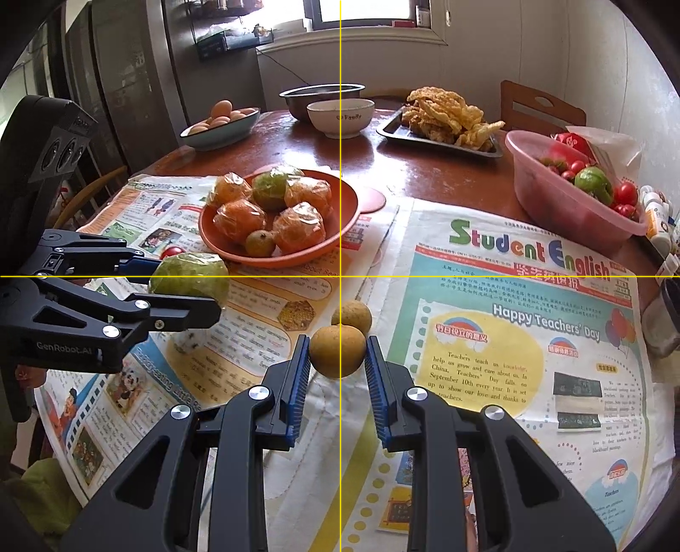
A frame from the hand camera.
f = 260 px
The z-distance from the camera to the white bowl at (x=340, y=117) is 13 inches.
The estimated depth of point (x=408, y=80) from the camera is 35 inches.
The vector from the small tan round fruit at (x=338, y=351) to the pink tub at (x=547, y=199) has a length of 9 inches.
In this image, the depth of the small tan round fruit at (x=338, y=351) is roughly 4 inches.
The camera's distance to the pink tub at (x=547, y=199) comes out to 7 inches.
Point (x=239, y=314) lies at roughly 7 inches from the camera.
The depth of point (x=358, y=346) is 4 inches.
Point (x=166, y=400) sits 5 inches from the camera.
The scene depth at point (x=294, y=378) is 3 inches.
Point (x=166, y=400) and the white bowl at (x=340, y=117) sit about 16 inches from each other.
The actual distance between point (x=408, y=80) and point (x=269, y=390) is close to 51 inches.
